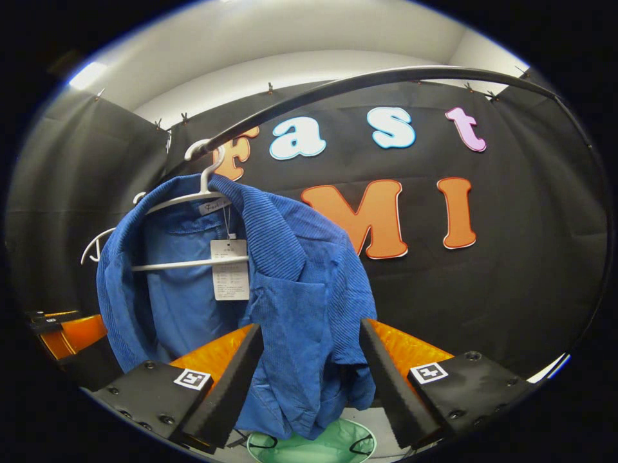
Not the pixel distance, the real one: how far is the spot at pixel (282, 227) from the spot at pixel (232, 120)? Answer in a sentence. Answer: That's roughly 951 mm.
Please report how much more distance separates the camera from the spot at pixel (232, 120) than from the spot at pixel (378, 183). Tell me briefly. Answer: Around 158 mm deeper.
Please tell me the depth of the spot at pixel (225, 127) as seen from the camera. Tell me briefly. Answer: Close to 866 mm.
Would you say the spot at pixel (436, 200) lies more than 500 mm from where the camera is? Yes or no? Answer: yes
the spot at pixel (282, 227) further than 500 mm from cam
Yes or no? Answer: no
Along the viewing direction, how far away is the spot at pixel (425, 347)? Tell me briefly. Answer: Maybe 85 mm.
